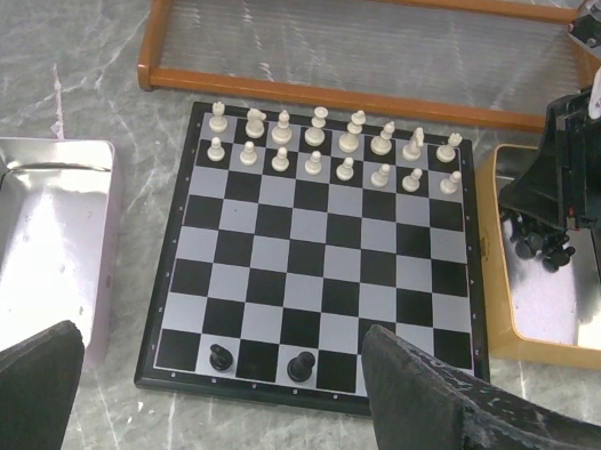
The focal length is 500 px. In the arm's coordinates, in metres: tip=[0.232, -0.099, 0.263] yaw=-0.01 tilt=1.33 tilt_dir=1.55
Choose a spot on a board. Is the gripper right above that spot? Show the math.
Board: at (307, 258)
Going straight down, the gripper lands at: (211, 436)
Offset right in the image: about 0.078 m
Offset up in the image: about 0.147 m
Image right, in the arm's axes = (cos(yaw), sin(yaw)) = (cos(-0.01), sin(-0.01)) = (1.000, -0.010)
Image up, in the arm's axes = (-sin(yaw), cos(yaw)) = (0.010, 1.000)
Move = offset right * image right + offset up * image up = 0.078 * (1.000, -0.010) + 0.147 * (0.010, 1.000) = (0.079, 0.146) m
Target = tip + move = (0.232, -0.099) + (0.079, 0.146) = (0.311, 0.047) m
Distance to move = sqrt(0.079^2 + 0.146^2) = 0.166 m
Lined up (within 0.02 m)? 0.166 >= 0.02, so no
